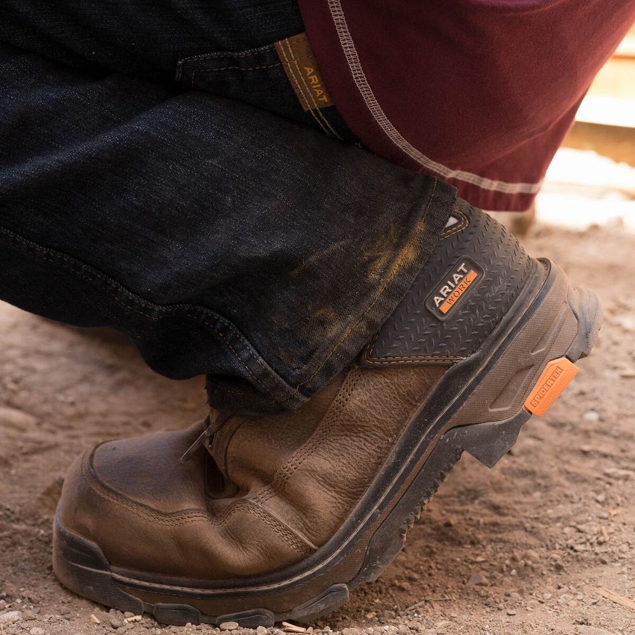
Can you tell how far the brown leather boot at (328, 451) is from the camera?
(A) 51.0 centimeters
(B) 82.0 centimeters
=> (A)
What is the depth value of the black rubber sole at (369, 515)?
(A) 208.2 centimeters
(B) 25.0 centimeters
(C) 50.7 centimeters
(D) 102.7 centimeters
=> (C)
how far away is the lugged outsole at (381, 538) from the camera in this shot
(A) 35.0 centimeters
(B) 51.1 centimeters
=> (B)
